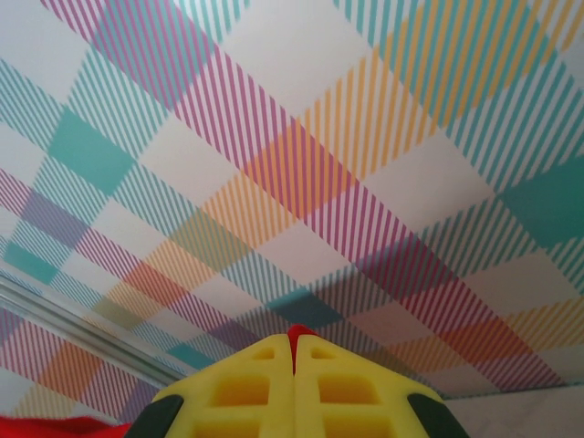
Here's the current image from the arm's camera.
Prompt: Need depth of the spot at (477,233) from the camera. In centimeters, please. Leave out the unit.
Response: 36.0

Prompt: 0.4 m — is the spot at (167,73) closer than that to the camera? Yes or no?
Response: yes

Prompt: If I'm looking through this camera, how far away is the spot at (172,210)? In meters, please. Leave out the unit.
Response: 0.444

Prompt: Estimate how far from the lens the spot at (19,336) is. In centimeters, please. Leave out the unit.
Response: 68.6

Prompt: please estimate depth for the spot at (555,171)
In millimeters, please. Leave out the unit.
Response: 297

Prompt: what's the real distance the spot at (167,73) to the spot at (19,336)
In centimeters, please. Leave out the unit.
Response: 65.6

